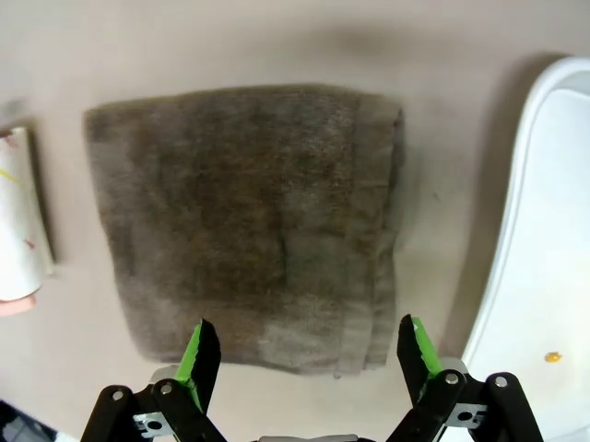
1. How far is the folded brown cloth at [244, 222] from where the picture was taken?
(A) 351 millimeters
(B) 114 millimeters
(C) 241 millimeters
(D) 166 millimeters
D
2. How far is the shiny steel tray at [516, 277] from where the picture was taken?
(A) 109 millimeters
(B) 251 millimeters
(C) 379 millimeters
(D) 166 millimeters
D
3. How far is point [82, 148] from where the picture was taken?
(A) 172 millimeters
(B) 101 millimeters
A
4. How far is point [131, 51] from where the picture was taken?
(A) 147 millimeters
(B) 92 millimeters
A
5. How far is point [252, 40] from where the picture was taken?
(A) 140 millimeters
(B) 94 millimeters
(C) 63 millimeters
A
